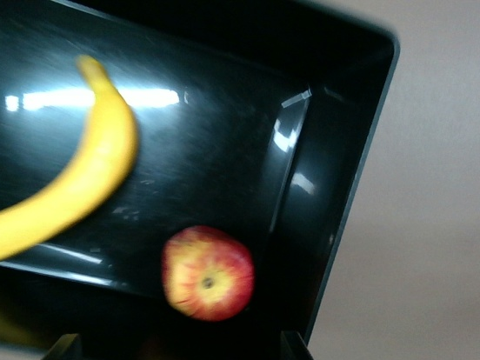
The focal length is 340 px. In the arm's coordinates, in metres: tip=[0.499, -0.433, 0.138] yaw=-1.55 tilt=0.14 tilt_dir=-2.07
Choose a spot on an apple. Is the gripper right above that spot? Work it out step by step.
Apple: at (208, 267)
Going straight down, the gripper lands at: (176, 281)
Error right in the image ~ 0.023 m
Error up in the image ~ 0.010 m
Image right, in the arm's axes = (cos(yaw), sin(yaw)) = (cos(-1.55), sin(-1.55)) = (0.021, -1.000)
Image up, in the arm's axes = (-sin(yaw), cos(yaw)) = (1.000, 0.021)
Move = error right * image right + error up * image up = 0.023 * (0.021, -1.000) + 0.010 * (1.000, 0.021) = (0.010, -0.023) m
New position = tip + move = (0.499, -0.433) + (0.010, -0.023) = (0.509, -0.456) m
Length of the move = sqrt(0.010**2 + (-0.023)**2) = 0.025 m
Lined up (within 0.02 m)? 0.025 >= 0.02, so no
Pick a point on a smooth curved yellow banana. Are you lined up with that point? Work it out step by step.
Smooth curved yellow banana: at (102, 163)
Going straight down, the gripper lands at: (176, 281)
Error right in the image ~ -0.051 m
Error up in the image ~ 0.085 m
Image right, in the arm's axes = (cos(yaw), sin(yaw)) = (cos(-1.55), sin(-1.55)) = (0.021, -1.000)
Image up, in the arm's axes = (-sin(yaw), cos(yaw)) = (1.000, 0.021)
Move = error right * image right + error up * image up = -0.051 * (0.021, -1.000) + 0.085 * (1.000, 0.021) = (0.084, 0.053) m
New position = tip + move = (0.499, -0.433) + (0.084, 0.053) = (0.583, -0.380) m
Length of the move = sqrt(0.084**2 + 0.053**2) = 0.099 m
Lined up (within 0.02 m)? 0.099 >= 0.02, so no
